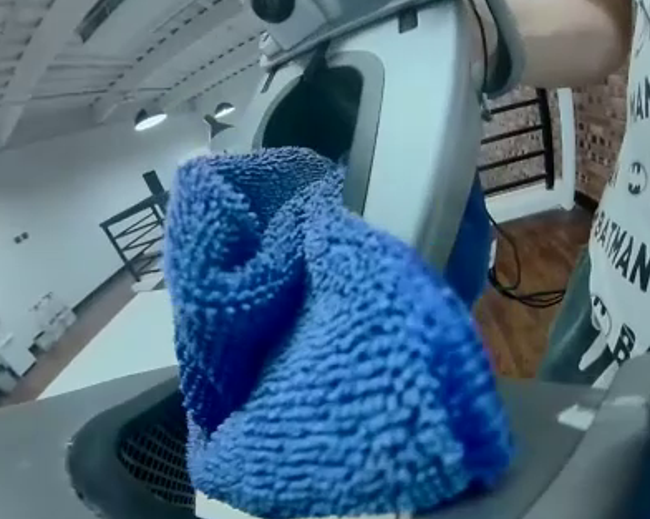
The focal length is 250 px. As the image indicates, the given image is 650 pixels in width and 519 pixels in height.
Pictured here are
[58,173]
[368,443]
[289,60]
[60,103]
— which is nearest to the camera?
[368,443]

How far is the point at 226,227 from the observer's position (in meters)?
0.056

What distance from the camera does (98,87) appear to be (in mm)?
2119

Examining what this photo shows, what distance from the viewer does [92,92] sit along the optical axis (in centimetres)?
212.2

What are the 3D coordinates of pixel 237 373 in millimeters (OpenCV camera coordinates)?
(-19, 27, 53)

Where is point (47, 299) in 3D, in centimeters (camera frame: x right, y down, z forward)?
(-361.7, 70.6, 211.3)

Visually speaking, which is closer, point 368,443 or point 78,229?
point 368,443

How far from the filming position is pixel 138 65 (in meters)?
2.125

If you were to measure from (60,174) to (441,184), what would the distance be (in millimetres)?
4543

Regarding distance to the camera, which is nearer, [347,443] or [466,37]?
[347,443]

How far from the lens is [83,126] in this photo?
2.447 meters

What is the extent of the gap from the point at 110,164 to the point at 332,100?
482.8cm

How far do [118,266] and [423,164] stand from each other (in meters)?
4.664

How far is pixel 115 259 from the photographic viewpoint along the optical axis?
320.4 centimetres

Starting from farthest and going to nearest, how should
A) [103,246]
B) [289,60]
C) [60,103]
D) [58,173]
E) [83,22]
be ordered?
[103,246]
[58,173]
[60,103]
[83,22]
[289,60]

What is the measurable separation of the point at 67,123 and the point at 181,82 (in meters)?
2.213

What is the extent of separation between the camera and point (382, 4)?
7.1cm

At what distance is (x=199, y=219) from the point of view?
0.174 ft

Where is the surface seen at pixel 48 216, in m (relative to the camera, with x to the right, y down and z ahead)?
(-3.776, -0.464, 2.146)

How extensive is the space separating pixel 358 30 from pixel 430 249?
0.309 ft

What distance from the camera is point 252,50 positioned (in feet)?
10.652

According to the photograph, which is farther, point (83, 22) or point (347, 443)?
point (83, 22)

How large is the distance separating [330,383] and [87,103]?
4925mm
